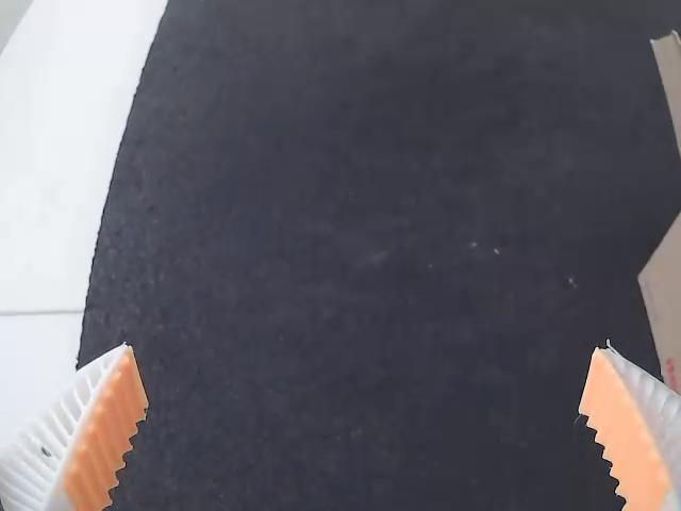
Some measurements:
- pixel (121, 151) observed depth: 46.3 centimeters
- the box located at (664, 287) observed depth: 35.4 centimeters
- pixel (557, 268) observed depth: 40.1 centimeters
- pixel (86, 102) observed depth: 51.1 centimeters
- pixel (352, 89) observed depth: 49.1 centimeters
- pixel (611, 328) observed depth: 37.7 centimeters
